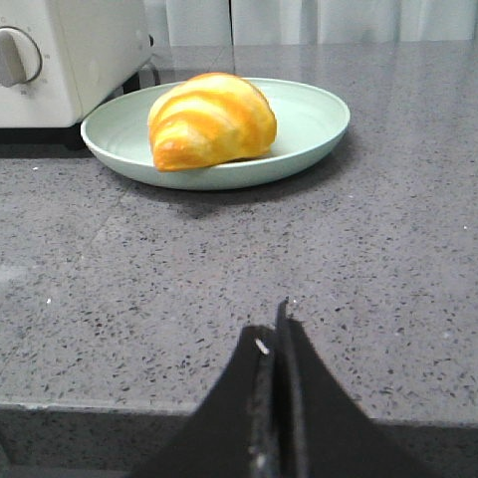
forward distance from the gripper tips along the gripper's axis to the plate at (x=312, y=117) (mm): 310
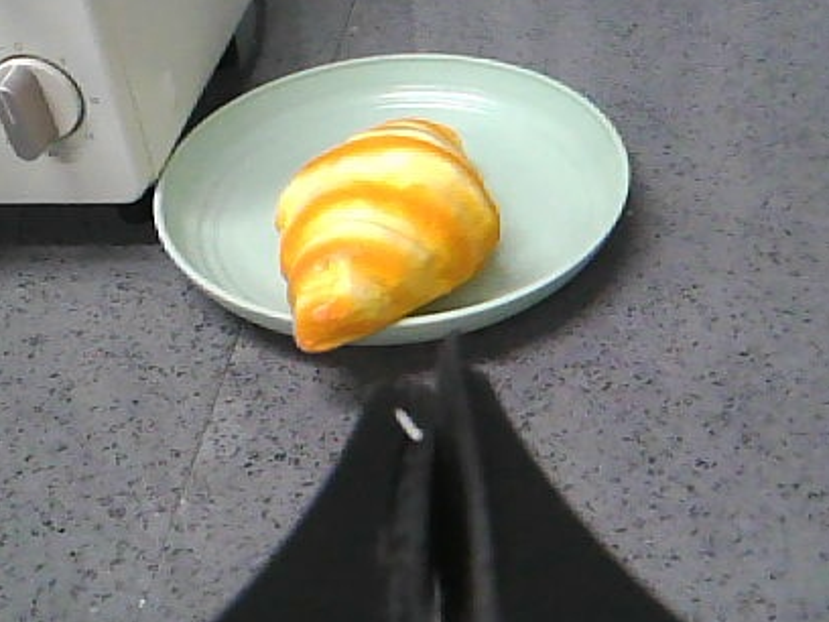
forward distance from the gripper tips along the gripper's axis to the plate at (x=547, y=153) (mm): 327
